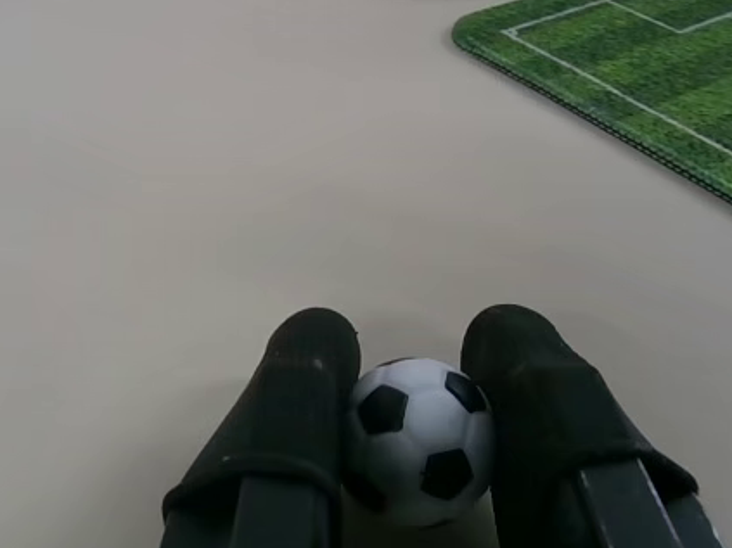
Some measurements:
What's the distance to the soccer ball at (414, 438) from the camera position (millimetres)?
77 millimetres
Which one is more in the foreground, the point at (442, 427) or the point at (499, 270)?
the point at (442, 427)
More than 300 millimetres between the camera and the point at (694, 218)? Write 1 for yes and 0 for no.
0
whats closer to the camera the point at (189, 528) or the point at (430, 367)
the point at (189, 528)
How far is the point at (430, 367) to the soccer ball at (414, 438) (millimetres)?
10 millimetres
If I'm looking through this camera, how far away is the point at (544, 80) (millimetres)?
194 millimetres
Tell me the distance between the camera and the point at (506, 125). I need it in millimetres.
177 millimetres
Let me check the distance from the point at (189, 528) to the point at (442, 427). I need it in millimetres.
31 millimetres
